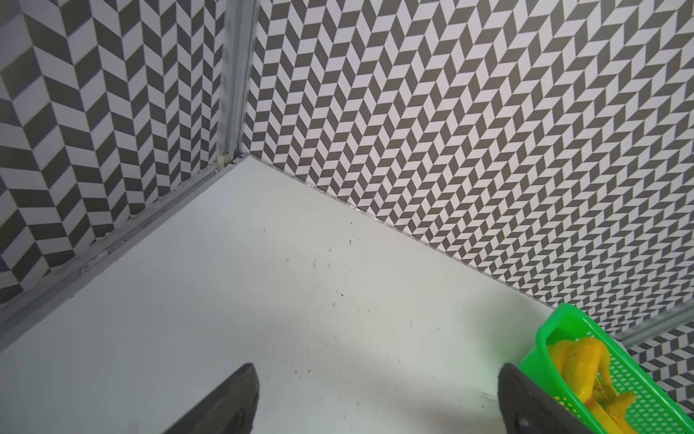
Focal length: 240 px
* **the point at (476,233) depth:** 59.1 cm
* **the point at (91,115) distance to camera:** 24.3 cm
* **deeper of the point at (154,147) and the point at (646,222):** the point at (646,222)
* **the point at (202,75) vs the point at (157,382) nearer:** the point at (157,382)
